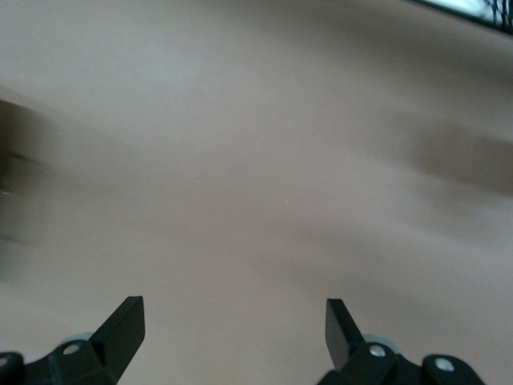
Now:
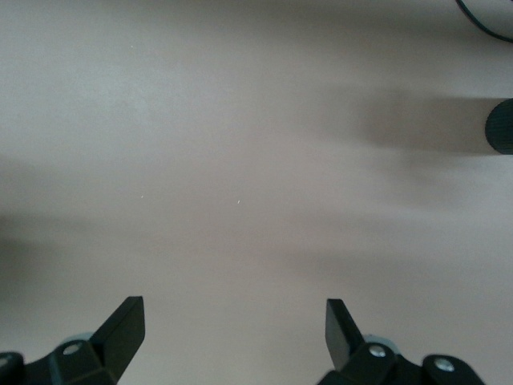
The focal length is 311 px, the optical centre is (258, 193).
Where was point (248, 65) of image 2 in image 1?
[320, 77]
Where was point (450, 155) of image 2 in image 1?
[491, 194]
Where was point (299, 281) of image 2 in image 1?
[327, 286]
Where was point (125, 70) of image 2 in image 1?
[204, 61]
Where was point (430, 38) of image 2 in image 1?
[495, 82]
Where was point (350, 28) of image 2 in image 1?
[422, 60]
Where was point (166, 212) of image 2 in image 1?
[216, 199]
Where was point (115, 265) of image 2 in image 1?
[158, 241]
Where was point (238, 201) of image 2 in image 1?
[285, 202]
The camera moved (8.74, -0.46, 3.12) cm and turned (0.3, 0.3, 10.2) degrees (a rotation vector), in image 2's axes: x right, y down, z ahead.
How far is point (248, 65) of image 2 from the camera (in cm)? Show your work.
In image 1: (320, 77)
Lens distortion: small
With the camera's turn undone = (320, 77) rotated by (-0.3, -0.3, -10.2) degrees = (297, 70)
Shift in x = 297 - 248 = 49 px
Pixels from centre = 297 - 258 = 39 px
Depth = (focal length * move right - pixels from centre * move ahead) / shift = (311 * 8.74 - 39 * 3.12) / 49 = (2718.14 - 121.68) / 49 = 2596.46 / 49 = 53.0 cm
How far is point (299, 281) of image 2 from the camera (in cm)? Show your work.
In image 1: (327, 286)
Lens distortion: small
With the camera's turn undone = (327, 286) rotated by (-0.3, -0.3, -10.2) degrees = (341, 274)
Shift in x = 341 - 299 = 42 px
Pixels from centre = 341 - 258 = 83 px
Depth = (focal length * move right - pixels from centre * move ahead) / shift = (311 * 8.74 - 83 * 3.12) / 42 = (2718.14 - 258.96) / 42 = 2459.18 / 42 = 58.6 cm
